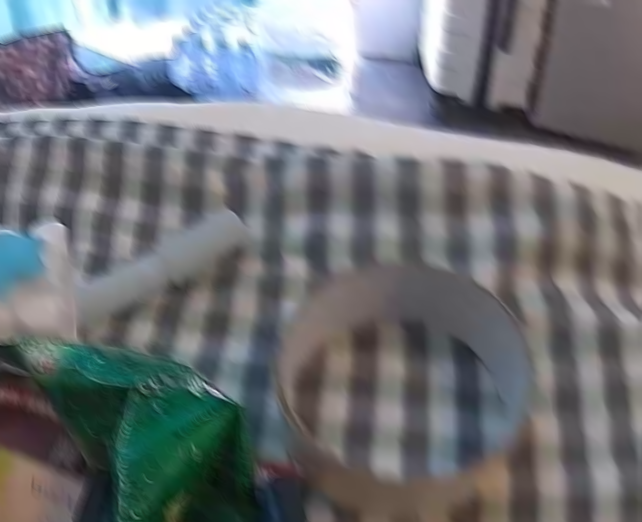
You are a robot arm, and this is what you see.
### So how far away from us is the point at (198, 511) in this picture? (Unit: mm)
120 millimeters.

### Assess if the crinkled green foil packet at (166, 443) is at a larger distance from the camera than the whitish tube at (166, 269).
Nope.

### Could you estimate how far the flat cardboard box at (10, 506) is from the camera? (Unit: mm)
124 millimeters.

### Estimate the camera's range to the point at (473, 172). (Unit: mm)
225 millimeters.

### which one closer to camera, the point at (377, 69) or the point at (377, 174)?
The point at (377, 174).

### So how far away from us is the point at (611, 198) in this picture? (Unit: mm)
220 millimeters.

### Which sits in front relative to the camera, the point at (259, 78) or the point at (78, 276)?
The point at (78, 276).

